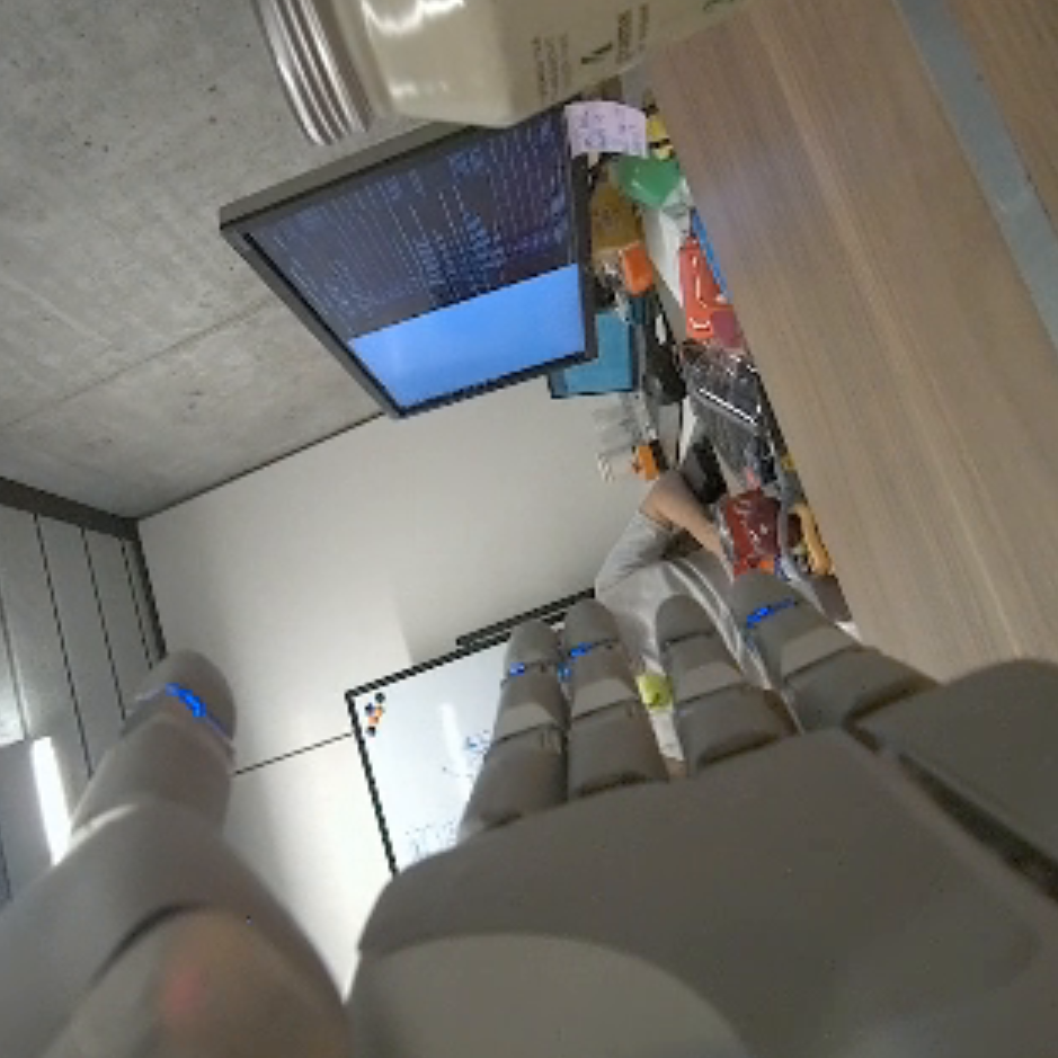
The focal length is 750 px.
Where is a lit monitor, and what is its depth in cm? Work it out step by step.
Position in the image: (434, 248)
Endpoints: (303, 318), (586, 224)
Size in pixels = √((586 - 303)² + (318 - 224)²) = 298 px
Actual size ≈ 36.8 cm
Depth = focal length × actual size / size in pixels = 750 × 36.8 / 298 = 92.6 cm
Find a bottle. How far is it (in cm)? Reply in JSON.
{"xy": [485, 28], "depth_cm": 16.7}
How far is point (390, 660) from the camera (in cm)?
233.7
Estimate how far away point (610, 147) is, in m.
0.742
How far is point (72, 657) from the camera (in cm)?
214.6
